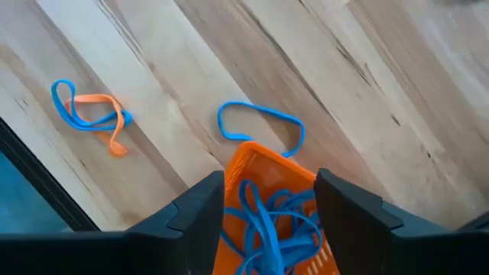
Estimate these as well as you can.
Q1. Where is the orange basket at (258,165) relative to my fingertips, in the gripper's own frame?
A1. left by 0.3 cm; down by 3.7 cm; forward by 8.7 cm

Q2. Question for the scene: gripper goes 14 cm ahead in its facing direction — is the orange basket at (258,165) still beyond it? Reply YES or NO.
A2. NO

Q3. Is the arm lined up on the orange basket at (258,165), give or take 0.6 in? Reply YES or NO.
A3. NO

